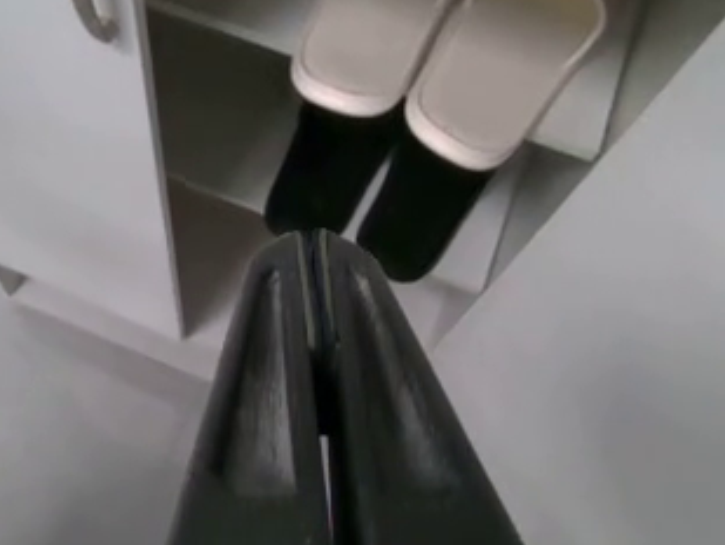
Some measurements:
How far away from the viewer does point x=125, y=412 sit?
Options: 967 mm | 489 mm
967 mm
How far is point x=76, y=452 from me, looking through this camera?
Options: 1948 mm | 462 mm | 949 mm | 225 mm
949 mm
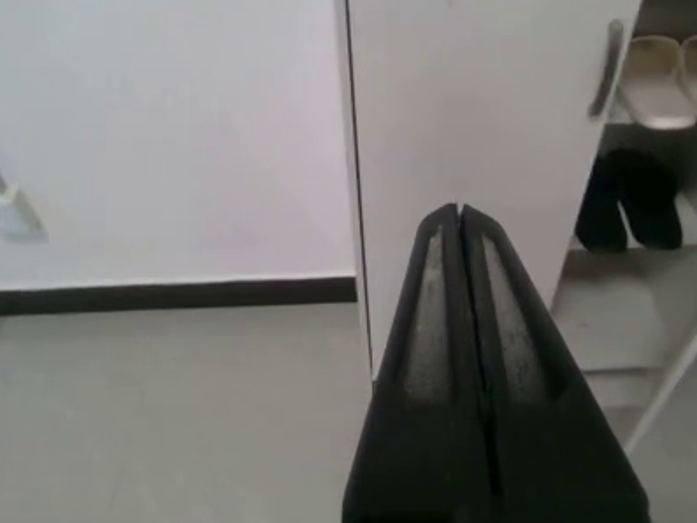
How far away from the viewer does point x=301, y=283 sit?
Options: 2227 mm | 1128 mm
1128 mm
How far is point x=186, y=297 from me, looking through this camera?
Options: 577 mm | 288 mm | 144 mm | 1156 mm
1156 mm
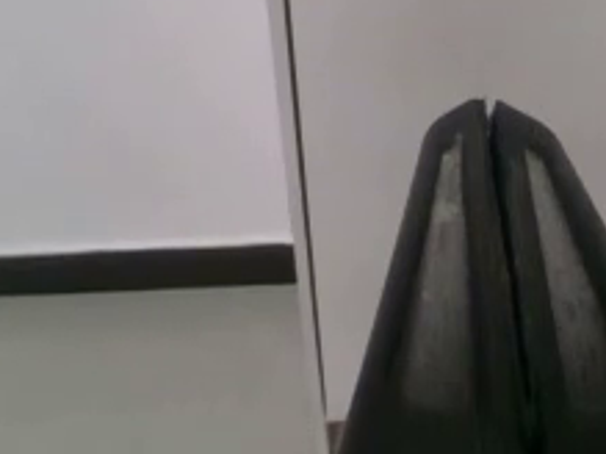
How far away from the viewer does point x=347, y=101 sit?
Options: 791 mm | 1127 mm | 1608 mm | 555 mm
555 mm
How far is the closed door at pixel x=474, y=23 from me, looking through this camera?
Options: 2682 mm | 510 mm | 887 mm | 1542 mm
510 mm
